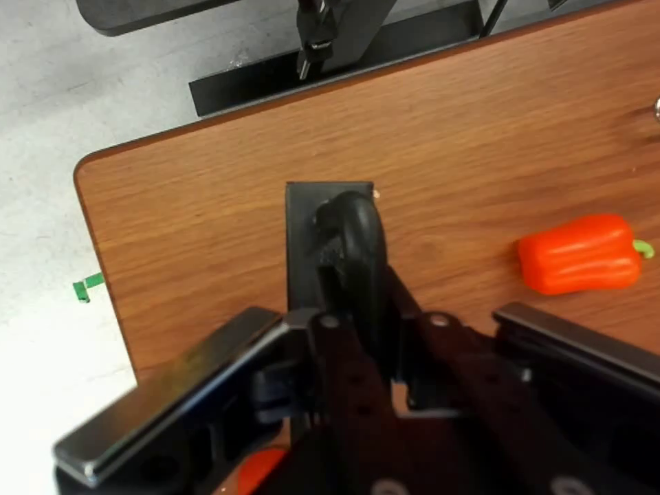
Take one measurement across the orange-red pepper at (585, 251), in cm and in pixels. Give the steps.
Actual size ≈ 4.4 cm
Edge pixels: (582, 217), (589, 290)
Apparent size = √((589 − 582)² + (290 − 217)²) = 73 px
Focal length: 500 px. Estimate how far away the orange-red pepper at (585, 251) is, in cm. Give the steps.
Distance from the camera = focal length × actual size / apparent size = 500 × 4.4 / 73 = 30.1 cm
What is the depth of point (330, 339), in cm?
11.9
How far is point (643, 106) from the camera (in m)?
0.323
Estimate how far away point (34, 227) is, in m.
1.067
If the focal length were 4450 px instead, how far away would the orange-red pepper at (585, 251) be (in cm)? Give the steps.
Distance from the camera = focal length × actual size / apparent size = 4450 × 4.4 / 73 = 268.2 cm
